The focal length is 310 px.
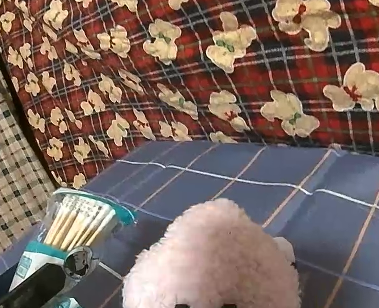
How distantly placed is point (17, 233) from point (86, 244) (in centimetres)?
90.9

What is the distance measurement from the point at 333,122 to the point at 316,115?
21 millimetres

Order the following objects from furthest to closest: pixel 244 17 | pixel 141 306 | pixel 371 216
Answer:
1. pixel 244 17
2. pixel 371 216
3. pixel 141 306

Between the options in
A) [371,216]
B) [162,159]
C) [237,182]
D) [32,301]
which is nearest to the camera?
[32,301]

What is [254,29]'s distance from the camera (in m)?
0.325

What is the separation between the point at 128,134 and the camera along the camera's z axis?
0.670m

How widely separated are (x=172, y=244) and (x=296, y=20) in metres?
0.273

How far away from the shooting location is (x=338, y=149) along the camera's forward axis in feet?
1.143

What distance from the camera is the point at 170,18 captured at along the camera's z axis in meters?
0.385

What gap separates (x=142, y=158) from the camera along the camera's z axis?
0.535 metres

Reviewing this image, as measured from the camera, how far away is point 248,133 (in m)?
0.437

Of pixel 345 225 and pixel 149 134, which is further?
pixel 149 134

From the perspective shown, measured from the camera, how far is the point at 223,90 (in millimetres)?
410

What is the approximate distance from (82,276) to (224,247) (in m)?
0.111

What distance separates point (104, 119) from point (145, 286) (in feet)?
2.019

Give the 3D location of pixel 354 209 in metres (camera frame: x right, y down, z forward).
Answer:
(0.154, 0.045, 0.254)

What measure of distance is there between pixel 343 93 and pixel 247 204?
164mm

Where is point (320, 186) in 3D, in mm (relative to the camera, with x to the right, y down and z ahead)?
(137, 29, 302)

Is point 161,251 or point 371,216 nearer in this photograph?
point 161,251

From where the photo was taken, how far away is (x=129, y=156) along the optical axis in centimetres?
56.3

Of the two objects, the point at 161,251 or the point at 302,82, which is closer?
the point at 161,251

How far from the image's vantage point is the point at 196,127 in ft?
1.695

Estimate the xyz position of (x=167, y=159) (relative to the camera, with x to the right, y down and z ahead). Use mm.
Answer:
(-35, 8, 488)
